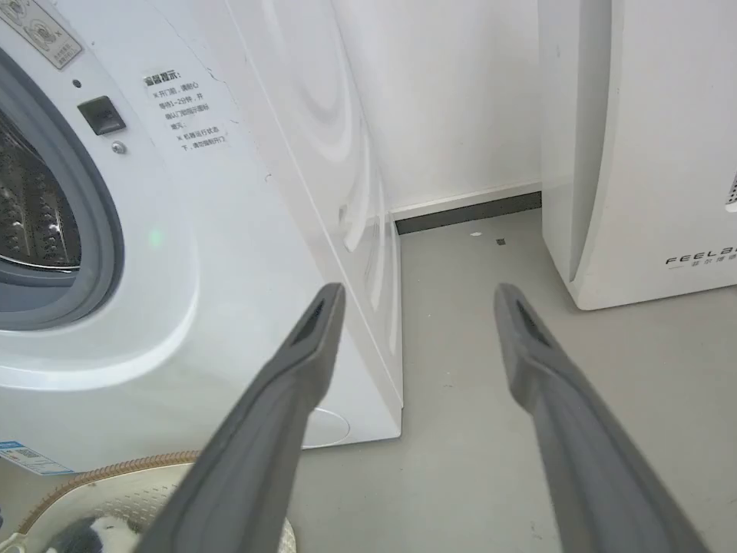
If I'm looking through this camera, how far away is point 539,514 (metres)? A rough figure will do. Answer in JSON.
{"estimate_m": 0.42}
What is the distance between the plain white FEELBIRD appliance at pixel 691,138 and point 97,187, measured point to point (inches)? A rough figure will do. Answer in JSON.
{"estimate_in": 22}
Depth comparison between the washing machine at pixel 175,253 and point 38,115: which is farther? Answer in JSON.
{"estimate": "washing machine at pixel 175,253"}
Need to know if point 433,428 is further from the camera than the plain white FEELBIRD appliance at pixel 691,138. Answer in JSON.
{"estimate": true}
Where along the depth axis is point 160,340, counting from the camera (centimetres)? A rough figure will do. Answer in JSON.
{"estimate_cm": 42}
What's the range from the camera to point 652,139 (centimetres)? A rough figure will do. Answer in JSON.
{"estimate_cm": 37}
